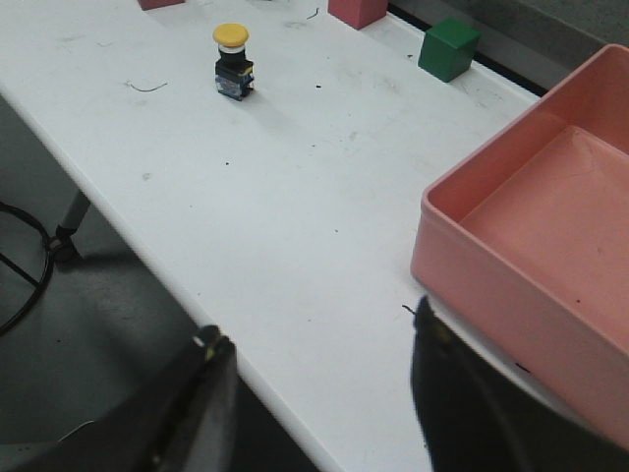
Q1. Robot, is the pink rectangular plastic tray near column 523, row 243 under 6.5 inches from your finger tips?
A1. no

